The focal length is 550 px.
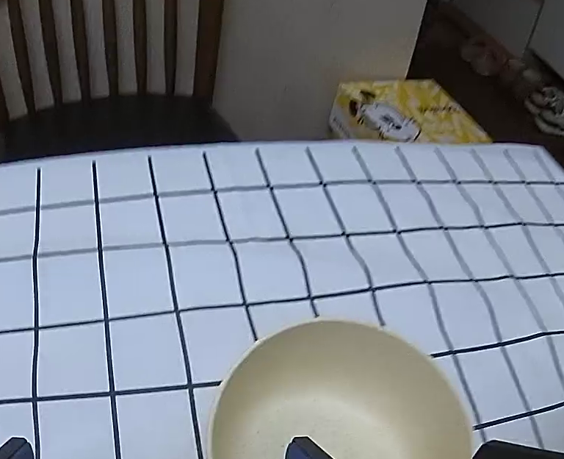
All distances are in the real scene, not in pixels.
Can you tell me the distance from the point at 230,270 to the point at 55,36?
2.494 feet

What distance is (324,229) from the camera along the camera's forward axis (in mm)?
356

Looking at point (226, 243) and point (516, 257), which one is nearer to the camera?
point (226, 243)

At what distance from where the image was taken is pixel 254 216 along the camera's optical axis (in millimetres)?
352

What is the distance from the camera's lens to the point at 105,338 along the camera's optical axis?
0.27 m

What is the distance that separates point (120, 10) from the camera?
90.0cm

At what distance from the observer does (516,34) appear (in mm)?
2333

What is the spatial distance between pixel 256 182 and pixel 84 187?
0.378 feet

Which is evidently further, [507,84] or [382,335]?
[507,84]

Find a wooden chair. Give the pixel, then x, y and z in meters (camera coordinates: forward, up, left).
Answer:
[95,33], at (0.911, 0.364, 0.317)

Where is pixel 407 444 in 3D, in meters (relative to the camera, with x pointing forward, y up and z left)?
(0.234, -0.094, -0.061)

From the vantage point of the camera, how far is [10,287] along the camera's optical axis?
28.2 cm

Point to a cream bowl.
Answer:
(338, 438)

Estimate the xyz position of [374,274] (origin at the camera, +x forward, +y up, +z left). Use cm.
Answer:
(33.7, -2.6, -5.8)

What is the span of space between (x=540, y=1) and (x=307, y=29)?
1681mm

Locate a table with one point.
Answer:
[56,281]

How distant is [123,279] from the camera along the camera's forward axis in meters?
0.30

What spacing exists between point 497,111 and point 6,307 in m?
2.18

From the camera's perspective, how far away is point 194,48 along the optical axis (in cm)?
97.1
